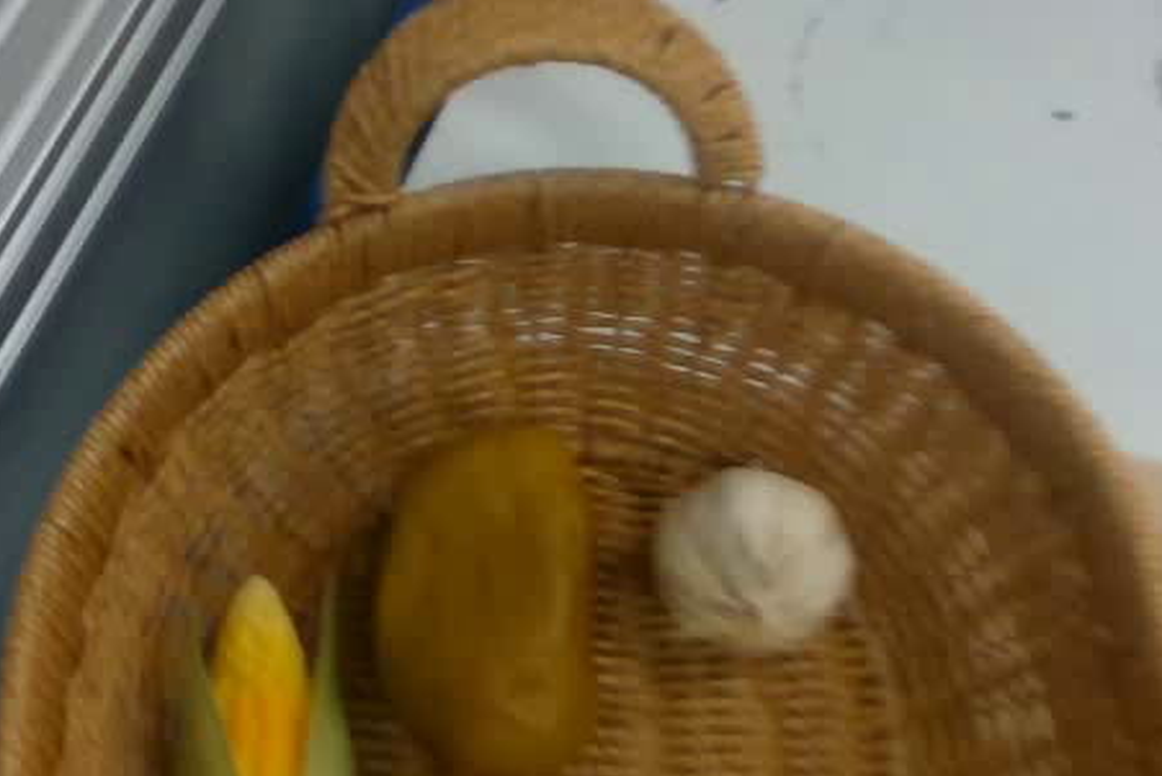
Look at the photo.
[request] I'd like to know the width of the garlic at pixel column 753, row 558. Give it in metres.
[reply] About 0.047 m, judging by the image.
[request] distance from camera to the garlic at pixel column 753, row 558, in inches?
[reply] Looks like 14.8 in.
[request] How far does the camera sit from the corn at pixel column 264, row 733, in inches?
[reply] Estimated at 14.8 in.
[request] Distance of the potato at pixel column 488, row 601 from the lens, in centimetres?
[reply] Somewhere near 37.1 cm.
